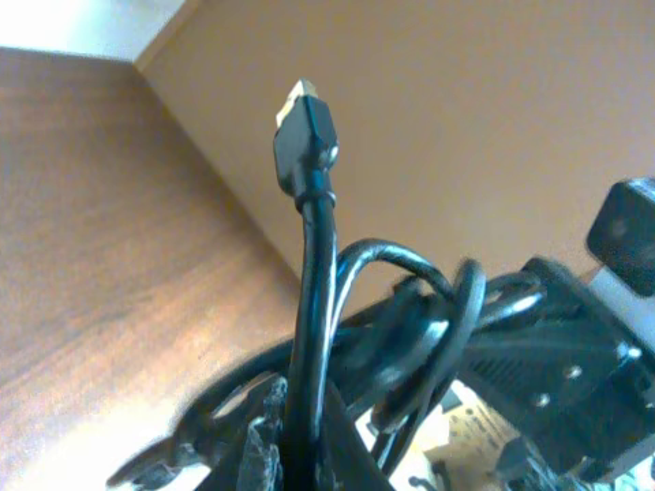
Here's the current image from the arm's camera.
distance from camera to point (x=4, y=377): 38.5 centimetres
distance from camera to point (x=423, y=165): 82.0 centimetres
distance from camera to point (x=546, y=157): 77.0 centimetres
distance from camera to point (x=317, y=333): 8.3 centimetres
distance from camera to point (x=408, y=59): 78.1 centimetres
distance from camera to point (x=356, y=23): 78.4 centimetres
point (x=317, y=333) to point (x=423, y=165) dist: 77.5 centimetres
